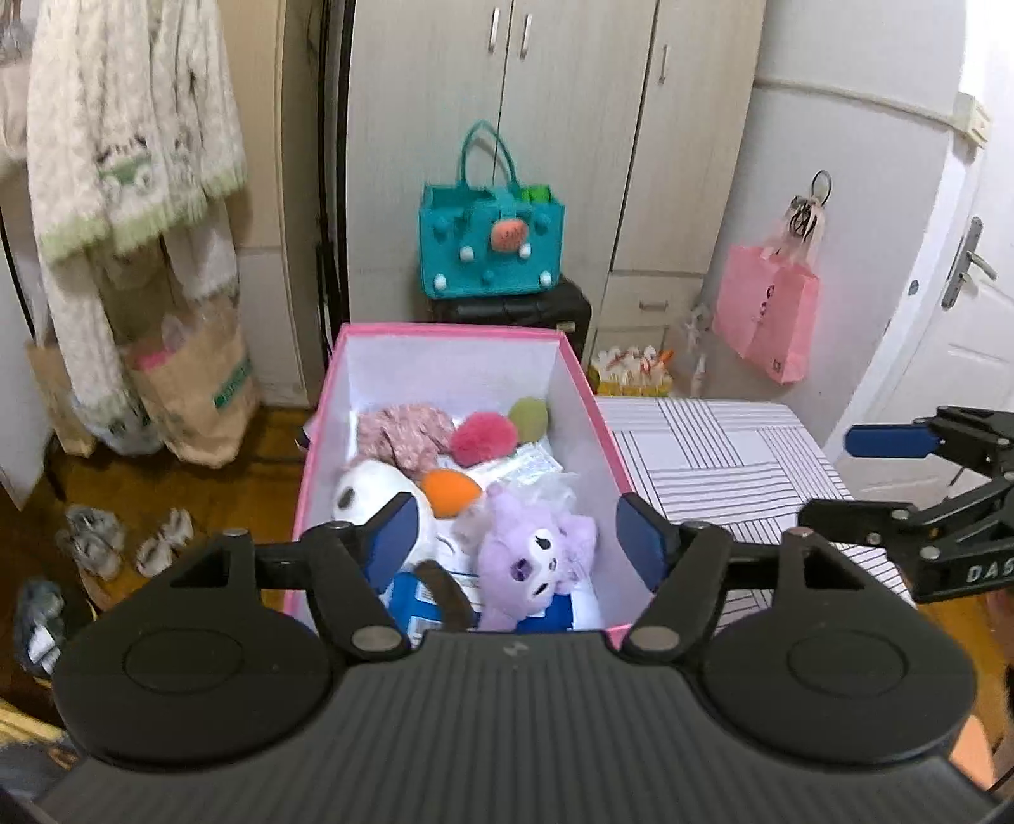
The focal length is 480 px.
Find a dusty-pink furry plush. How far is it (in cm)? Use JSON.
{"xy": [487, 436], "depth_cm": 42.1}
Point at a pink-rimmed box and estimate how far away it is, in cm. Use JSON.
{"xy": [462, 370], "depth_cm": 45.3}
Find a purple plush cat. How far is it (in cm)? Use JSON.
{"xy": [533, 556], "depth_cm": 29.3}
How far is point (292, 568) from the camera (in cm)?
8.2
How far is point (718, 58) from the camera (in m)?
0.936
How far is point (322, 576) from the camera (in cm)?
7.5
